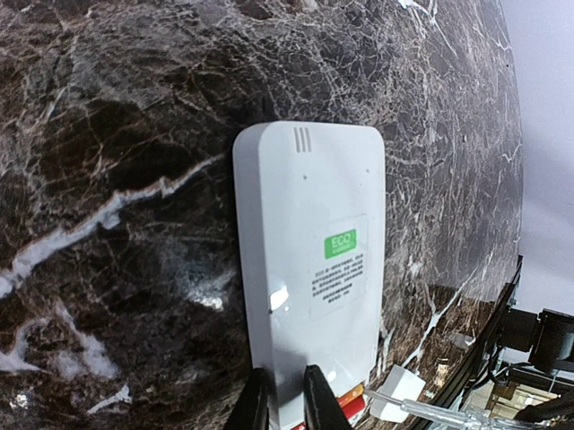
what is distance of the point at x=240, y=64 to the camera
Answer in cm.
The camera is 8.6cm from the point at x=240, y=64.
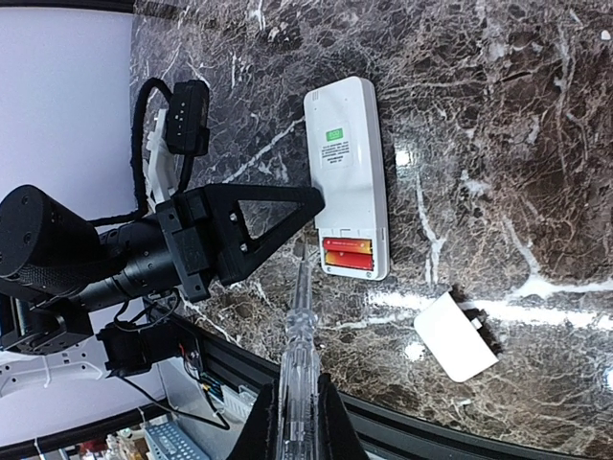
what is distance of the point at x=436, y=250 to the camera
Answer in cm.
The camera is 19.1cm from the point at x=436, y=250.
